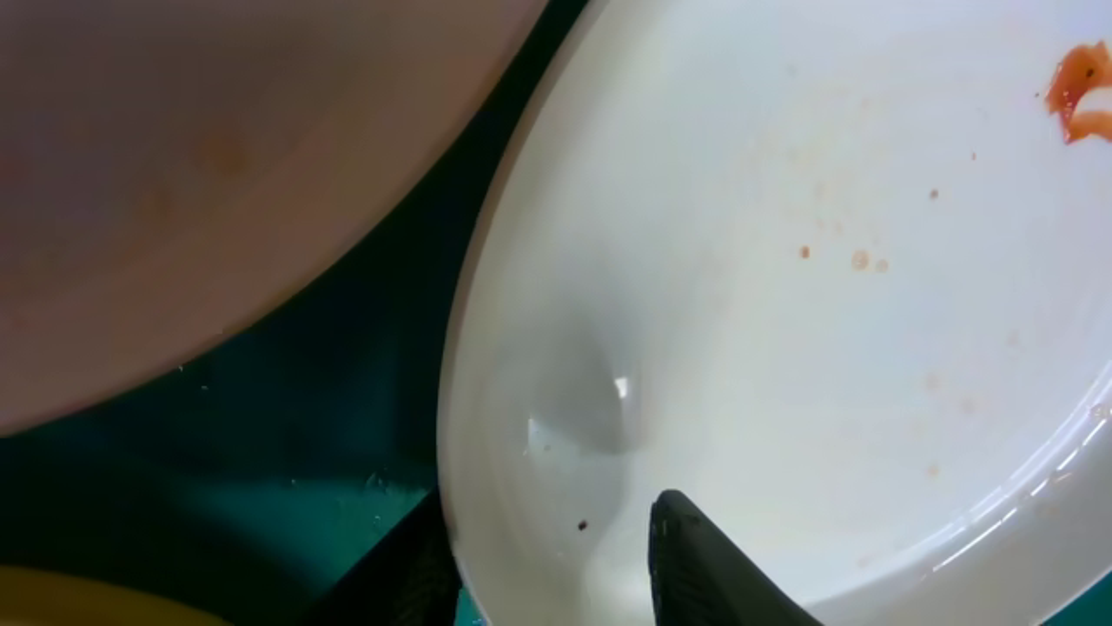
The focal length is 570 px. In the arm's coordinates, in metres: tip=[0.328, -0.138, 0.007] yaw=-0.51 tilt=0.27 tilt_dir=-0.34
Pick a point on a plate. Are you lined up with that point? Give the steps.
Plate: pixel (782, 319)
Going straight down, the gripper lands at: (543, 485)
Gap right in the picture ≈ 0.050 m
Gap up in the picture ≈ 0.023 m
Picture right, in the arm's axes = (cos(yaw), sin(yaw)) = (cos(-0.51), sin(-0.51)) = (0.873, -0.488)
Picture up, in the arm's axes = (-sin(yaw), cos(yaw)) = (0.488, 0.873)
Move = gap right * picture right + gap up * picture up = 0.050 * (0.873, -0.488) + 0.023 * (0.488, 0.873) = (0.055, -0.004) m
New position = tip + move = (0.328, -0.138) + (0.055, -0.004) = (0.383, -0.142) m
Distance to move = sqrt(0.055^2 + (-0.004)^2) = 0.055 m
Lined up (within 0.02 m)? 0.055 >= 0.02, so no
